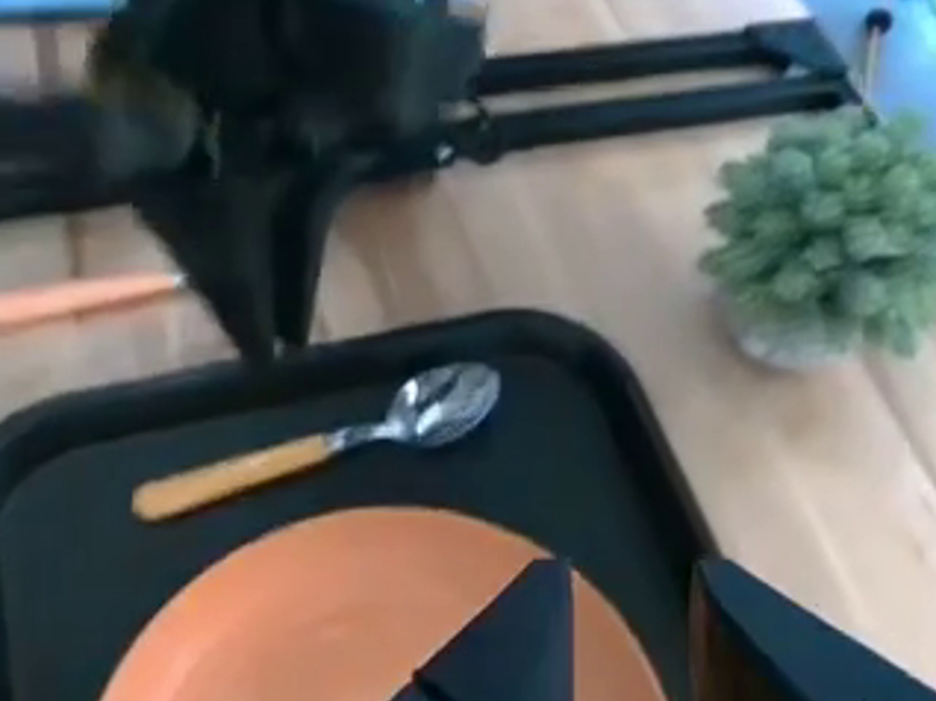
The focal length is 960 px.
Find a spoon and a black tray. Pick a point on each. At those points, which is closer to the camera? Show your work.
Spoon: at (437, 410), depth ≈ 52.1 cm
Black tray: at (57, 575), depth ≈ 45.0 cm
Compare the depths: 45.0 < 52.1
Closer to the camera: black tray
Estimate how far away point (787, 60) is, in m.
0.722
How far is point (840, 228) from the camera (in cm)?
49.2
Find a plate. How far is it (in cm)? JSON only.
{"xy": [301, 631], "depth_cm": 44.6}
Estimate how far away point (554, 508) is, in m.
0.513
